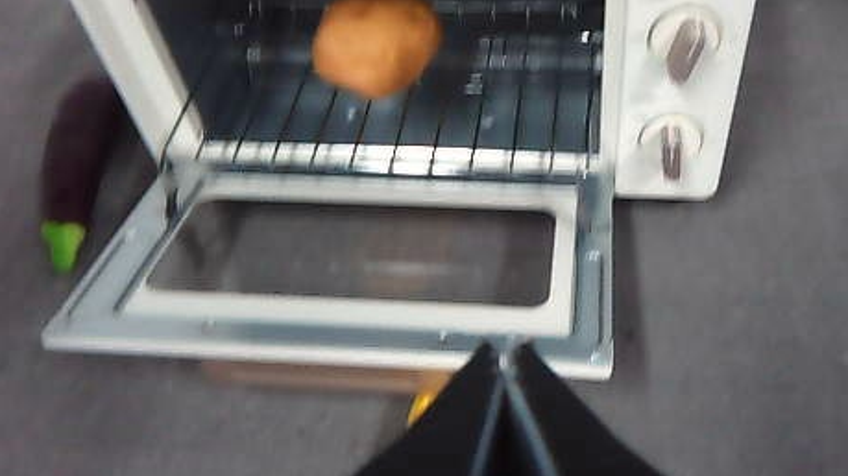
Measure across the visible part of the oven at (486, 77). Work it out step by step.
Actual size ≈ 35.9 cm
Edge pixels: (107, 71), (737, 82)
Apparent size = √((737 − 107)² + (82 − 71)²) = 630 px
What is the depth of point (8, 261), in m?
0.541
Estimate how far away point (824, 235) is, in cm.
53.9
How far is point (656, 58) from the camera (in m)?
0.444
